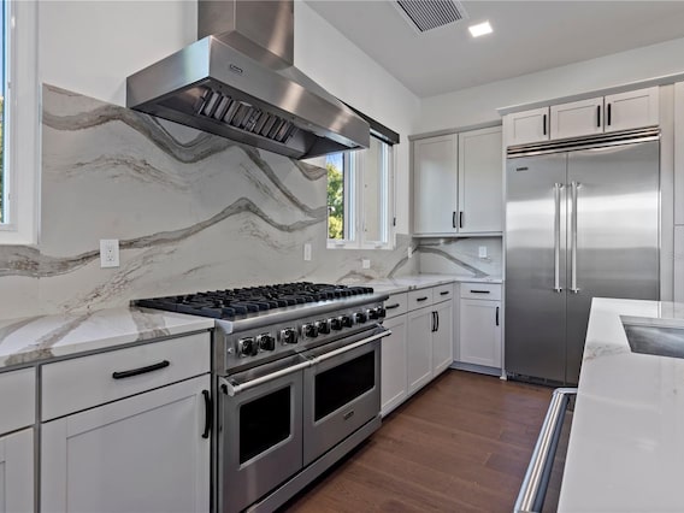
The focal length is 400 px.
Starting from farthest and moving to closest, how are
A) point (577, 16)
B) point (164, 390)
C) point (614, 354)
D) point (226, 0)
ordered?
point (577, 16), point (226, 0), point (164, 390), point (614, 354)

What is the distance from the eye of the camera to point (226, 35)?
1.88 metres

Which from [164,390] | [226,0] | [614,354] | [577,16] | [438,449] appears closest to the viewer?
[614,354]

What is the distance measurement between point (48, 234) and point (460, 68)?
3.72 m

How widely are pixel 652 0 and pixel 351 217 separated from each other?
2.66 metres

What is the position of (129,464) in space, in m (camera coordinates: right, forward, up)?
(-0.67, 1.22, -0.65)

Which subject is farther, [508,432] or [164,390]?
[508,432]

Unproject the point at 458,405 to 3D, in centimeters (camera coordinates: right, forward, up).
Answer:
(89, 307, -114)

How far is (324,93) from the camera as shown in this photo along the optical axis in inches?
81.9

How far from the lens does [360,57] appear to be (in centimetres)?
353

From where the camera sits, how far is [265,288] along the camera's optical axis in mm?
2339

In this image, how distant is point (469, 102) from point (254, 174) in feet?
9.66

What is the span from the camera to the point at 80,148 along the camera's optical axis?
1.62m

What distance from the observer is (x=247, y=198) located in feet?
7.83

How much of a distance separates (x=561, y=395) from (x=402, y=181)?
346 centimetres

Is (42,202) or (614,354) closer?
(614,354)

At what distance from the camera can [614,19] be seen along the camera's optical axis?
10.2ft

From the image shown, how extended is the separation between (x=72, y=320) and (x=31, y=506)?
60 cm

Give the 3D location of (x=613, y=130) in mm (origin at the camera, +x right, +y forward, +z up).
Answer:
(2181, 3274, 1013)

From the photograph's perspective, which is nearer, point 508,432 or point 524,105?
point 508,432

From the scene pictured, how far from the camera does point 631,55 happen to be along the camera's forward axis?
3.60 m

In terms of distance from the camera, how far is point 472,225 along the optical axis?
4117 mm

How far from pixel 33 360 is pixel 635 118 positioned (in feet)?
13.3
